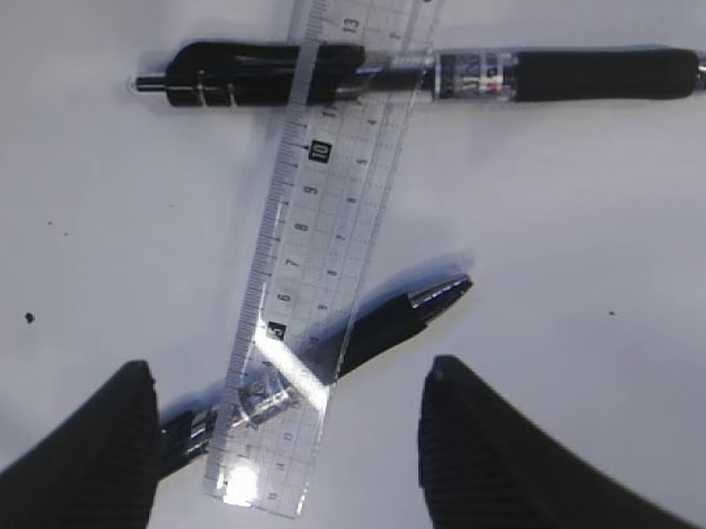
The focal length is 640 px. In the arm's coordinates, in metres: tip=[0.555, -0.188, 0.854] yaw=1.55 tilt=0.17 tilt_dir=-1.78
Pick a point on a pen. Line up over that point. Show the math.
Pen: pixel (405, 314)
Where the gripper would land: (311, 269)
Offset right in the image: about 0.025 m
Offset up in the image: about -0.012 m
Image right, in the arm's axes = (cos(yaw), sin(yaw)) = (cos(1.55), sin(1.55)) = (0.021, 1.000)
Image up, in the arm's axes = (-sin(yaw), cos(yaw)) = (-1.000, 0.021)
Move = offset right * image right + offset up * image up = 0.025 * (0.021, 1.000) + (-0.012) * (-1.000, 0.021) = (0.013, 0.025) m
New position = tip + move = (0.555, -0.188) + (0.013, 0.025) = (0.568, -0.163) m
Distance to move = sqrt(0.013^2 + 0.025^2) = 0.028 m
Lined up to begin with (within 0.02 m)? 0.028 >= 0.02, so no
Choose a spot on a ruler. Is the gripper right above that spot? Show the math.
Ruler: pixel (375, 3)
Where the gripper would land: (311, 269)
Offset right in the image: about 0.013 m
Offset up in the image: about 0.063 m
Image right, in the arm's axes = (cos(yaw), sin(yaw)) = (cos(1.55), sin(1.55)) = (0.021, 1.000)
Image up, in the arm's axes = (-sin(yaw), cos(yaw)) = (-1.000, 0.021)
Move = offset right * image right + offset up * image up = 0.013 * (0.021, 1.000) + 0.063 * (-1.000, 0.021) = (-0.063, 0.014) m
New position = tip + move = (0.555, -0.188) + (-0.063, 0.014) = (0.492, -0.174) m
Distance to move = sqrt((-0.063)^2 + 0.014^2) = 0.065 m
Lined up (within 0.02 m)? 0.065 >= 0.02, so no
